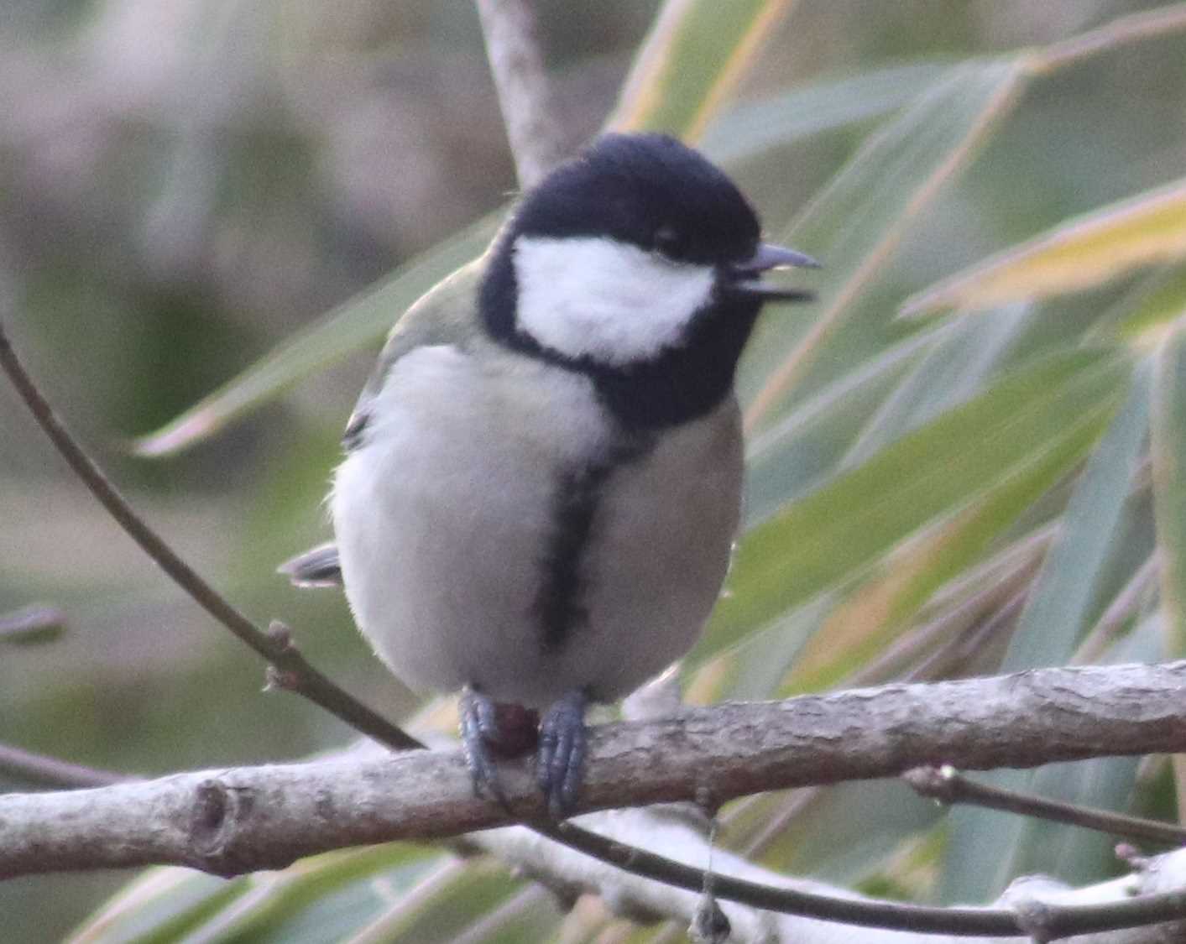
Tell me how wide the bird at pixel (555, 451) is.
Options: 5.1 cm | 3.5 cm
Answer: 5.1 cm
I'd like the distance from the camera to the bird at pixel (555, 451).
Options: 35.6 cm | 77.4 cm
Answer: 35.6 cm
